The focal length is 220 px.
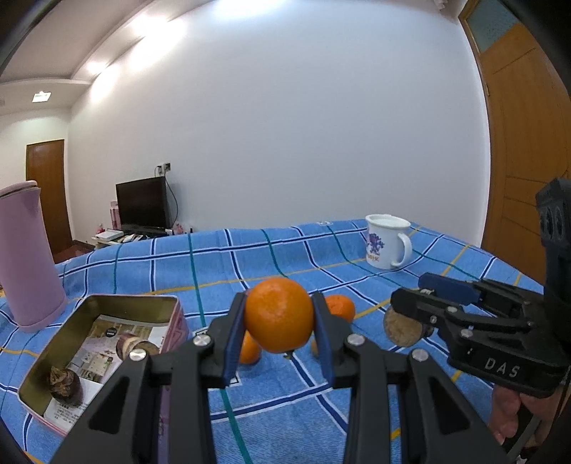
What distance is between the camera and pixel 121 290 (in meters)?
0.30

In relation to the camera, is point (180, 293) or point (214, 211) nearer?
point (180, 293)

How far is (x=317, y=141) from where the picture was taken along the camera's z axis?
49.25 inches

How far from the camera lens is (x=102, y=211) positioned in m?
2.14

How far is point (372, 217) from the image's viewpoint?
43.6 cm

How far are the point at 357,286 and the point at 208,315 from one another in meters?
0.24

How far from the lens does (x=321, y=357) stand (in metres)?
0.08

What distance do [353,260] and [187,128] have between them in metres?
1.68

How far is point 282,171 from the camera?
1.38 meters

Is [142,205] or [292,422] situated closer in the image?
[292,422]

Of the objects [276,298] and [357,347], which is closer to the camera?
[357,347]

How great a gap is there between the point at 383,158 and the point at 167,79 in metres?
1.96

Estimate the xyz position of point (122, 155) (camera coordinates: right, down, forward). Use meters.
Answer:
(-1.720, -0.965, 1.779)

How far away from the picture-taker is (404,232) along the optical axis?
380mm

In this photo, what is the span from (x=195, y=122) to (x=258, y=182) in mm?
756

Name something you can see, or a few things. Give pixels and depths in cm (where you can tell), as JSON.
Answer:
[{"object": "open tin", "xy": [49, 353]}, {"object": "orange", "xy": [278, 313], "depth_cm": 9.6}]

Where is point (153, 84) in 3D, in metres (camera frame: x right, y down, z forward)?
(-1.228, -1.565, 1.430)

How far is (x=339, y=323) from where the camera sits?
89 mm
